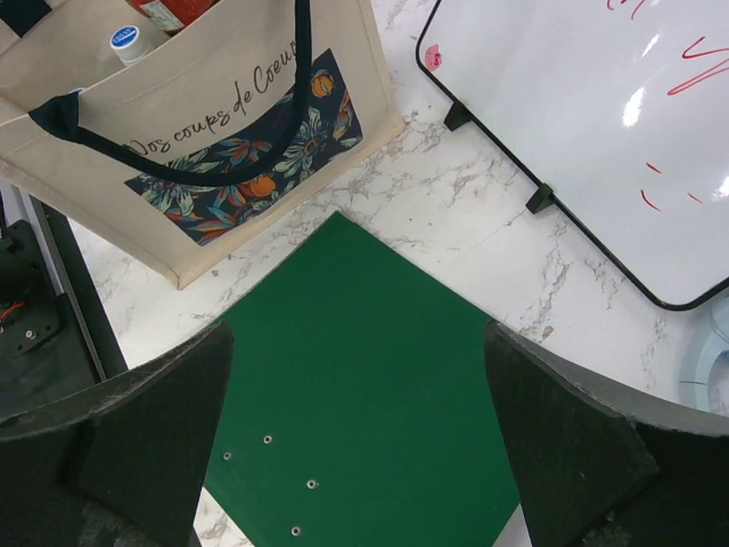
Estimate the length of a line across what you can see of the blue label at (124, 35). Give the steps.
Actual span: about 2.5 cm
Endpoints: (111, 42), (137, 30)
Apparent span = sqrt((137 - 111)^2 + (42 - 30)^2) = 29 px
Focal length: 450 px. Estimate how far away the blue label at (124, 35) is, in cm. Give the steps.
Distance = focal length * actual span / apparent span = 450 * 2.5 / 29 = 38.8 cm
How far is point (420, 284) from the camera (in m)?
0.461
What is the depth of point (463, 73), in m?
0.506
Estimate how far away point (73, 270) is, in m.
0.574
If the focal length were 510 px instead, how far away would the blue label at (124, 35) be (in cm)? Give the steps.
Distance = focal length * actual span / apparent span = 510 * 2.5 / 29 = 44.0 cm
